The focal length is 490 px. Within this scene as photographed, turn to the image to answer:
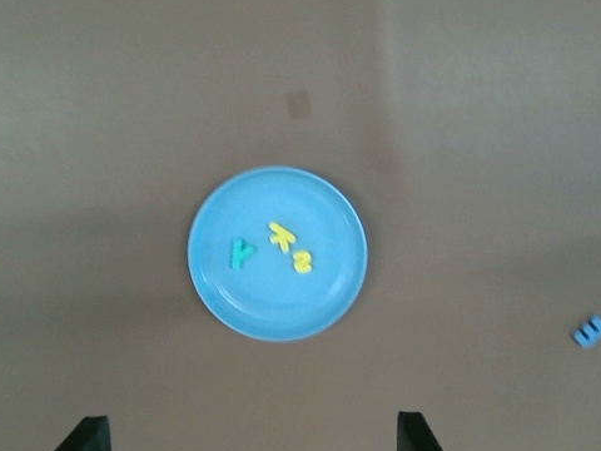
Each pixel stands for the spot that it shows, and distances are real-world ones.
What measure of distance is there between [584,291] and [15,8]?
0.71 m

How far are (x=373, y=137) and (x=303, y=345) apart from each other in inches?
10.10

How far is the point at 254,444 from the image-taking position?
60.1 centimetres

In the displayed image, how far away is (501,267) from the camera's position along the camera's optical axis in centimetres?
57.3

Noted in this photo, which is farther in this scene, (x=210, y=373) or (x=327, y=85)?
(x=210, y=373)

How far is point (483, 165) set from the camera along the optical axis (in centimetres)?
55.3

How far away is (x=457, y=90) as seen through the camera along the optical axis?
53.8cm

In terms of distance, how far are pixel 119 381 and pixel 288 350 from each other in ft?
0.69

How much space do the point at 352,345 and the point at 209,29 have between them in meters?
0.39

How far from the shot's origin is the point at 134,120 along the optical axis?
531 mm

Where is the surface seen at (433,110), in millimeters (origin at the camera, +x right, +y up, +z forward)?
(146, 126, 541)

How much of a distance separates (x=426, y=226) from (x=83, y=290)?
0.41m

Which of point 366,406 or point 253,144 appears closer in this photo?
point 253,144

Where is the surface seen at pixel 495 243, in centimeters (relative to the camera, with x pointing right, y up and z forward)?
(22.6, -2.1, 56.8)

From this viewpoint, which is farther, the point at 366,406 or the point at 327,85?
the point at 366,406

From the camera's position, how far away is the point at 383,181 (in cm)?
55.2

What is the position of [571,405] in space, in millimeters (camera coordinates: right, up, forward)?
(339, -225, 606)

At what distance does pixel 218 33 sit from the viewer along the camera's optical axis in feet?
1.70

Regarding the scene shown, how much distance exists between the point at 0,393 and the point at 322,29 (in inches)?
22.68

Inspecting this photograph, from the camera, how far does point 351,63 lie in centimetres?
52.9

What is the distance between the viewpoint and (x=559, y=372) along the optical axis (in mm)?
598
